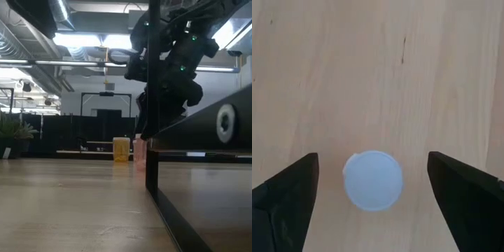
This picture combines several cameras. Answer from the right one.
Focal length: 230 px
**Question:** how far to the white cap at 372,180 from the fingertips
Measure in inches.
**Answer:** 0.4 in.

